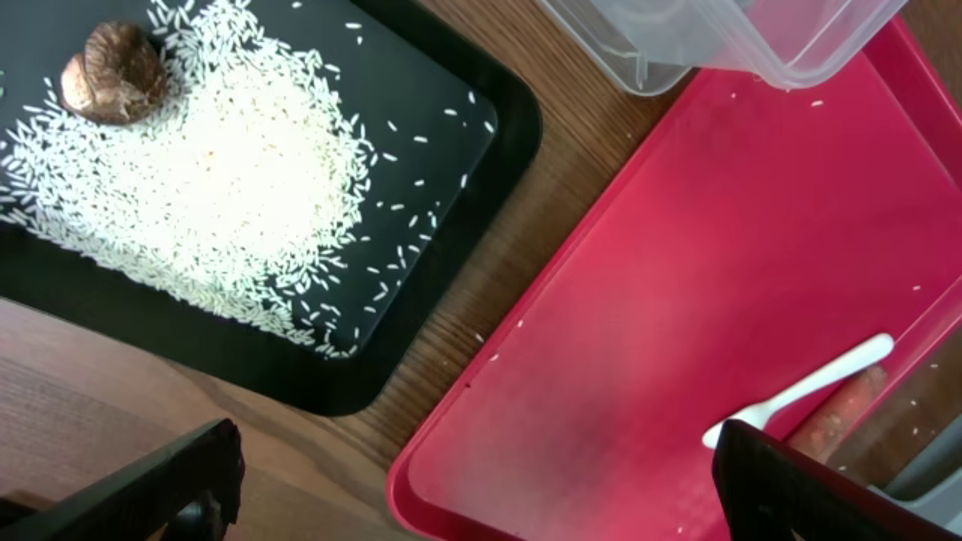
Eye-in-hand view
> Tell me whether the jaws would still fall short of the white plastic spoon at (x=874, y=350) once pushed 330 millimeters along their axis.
No.
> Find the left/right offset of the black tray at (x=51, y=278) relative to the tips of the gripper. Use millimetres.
About 195 millimeters left.
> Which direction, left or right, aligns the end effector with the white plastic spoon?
Right.
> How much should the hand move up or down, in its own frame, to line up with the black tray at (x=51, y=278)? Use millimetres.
It's 27 millimeters down.
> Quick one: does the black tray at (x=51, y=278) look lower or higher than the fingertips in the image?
In the image, the black tray at (x=51, y=278) appears higher than the fingertips.
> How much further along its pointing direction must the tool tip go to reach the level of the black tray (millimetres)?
125 millimeters.
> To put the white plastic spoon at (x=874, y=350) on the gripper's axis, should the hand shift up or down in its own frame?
Go down.
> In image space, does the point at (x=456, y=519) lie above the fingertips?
No.
